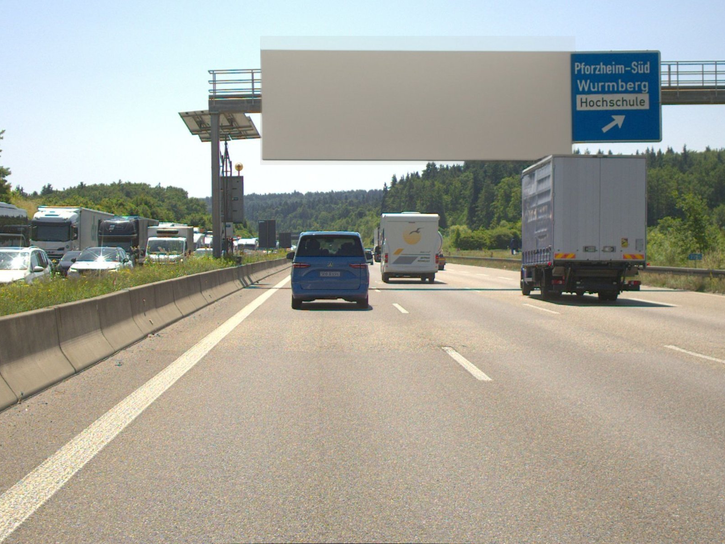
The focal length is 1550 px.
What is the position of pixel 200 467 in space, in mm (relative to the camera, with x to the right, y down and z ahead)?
(-1090, 1300, 10405)

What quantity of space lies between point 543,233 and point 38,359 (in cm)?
3199

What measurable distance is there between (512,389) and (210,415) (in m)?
3.81

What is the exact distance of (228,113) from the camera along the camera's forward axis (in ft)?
197

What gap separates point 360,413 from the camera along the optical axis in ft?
44.8

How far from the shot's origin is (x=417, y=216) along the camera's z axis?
65042 millimetres

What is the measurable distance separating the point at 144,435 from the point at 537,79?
4933 cm

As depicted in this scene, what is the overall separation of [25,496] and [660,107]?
53138 millimetres

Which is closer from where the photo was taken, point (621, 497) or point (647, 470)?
point (621, 497)

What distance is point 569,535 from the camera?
796cm

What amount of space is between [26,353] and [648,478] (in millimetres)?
7464

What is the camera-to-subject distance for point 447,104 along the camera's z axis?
5987cm

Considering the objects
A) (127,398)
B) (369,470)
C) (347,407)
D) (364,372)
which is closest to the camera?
(369,470)

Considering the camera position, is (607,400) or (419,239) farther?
(419,239)

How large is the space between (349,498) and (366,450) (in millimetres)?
2047

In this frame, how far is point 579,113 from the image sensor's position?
60.0 metres

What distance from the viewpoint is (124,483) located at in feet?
31.7

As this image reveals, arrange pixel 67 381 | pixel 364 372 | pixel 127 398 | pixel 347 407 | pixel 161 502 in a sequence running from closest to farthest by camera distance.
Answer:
pixel 161 502
pixel 347 407
pixel 127 398
pixel 67 381
pixel 364 372

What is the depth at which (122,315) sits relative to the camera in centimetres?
2238

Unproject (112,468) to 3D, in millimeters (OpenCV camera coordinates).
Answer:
(-1676, 1311, 10386)

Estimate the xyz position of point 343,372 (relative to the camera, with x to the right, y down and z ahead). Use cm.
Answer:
(-22, 116, 1796)

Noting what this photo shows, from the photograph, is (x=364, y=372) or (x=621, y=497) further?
(x=364, y=372)

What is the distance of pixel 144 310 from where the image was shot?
2469cm
